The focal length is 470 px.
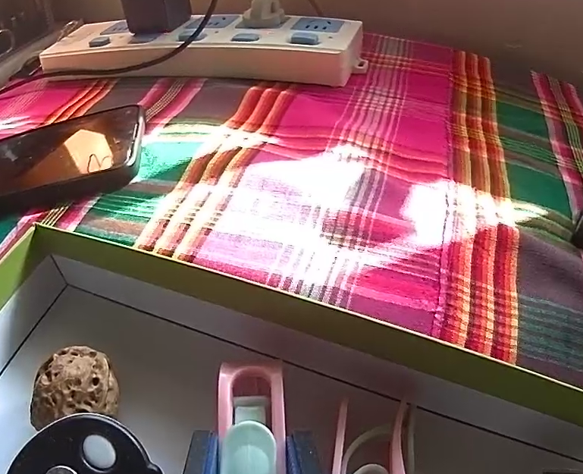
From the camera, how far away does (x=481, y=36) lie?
36.6cm

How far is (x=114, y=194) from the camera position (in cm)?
22.0

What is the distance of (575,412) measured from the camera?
0.107m

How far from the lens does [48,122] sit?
292mm

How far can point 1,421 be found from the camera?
13.2cm

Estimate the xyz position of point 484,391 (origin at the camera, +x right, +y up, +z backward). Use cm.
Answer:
(5.5, -4.0, -11.7)

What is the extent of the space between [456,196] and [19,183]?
0.219m

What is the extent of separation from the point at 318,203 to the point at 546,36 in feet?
0.988

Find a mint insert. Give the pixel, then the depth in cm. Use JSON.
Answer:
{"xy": [250, 463], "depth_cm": 10.2}

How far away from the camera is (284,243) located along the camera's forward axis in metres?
0.190

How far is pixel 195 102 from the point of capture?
287mm

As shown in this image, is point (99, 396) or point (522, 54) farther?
point (522, 54)

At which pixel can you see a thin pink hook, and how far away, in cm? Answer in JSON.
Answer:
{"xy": [401, 471], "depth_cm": 10.6}

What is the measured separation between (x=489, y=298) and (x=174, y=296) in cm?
11.7

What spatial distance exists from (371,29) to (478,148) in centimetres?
21.3

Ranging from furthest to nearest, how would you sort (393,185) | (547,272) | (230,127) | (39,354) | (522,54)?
(522,54) → (230,127) → (393,185) → (547,272) → (39,354)

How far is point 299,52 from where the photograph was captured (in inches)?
11.17

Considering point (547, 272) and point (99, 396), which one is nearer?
point (99, 396)

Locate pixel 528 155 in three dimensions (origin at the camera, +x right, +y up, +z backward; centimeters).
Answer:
(13.7, 5.3, -24.6)
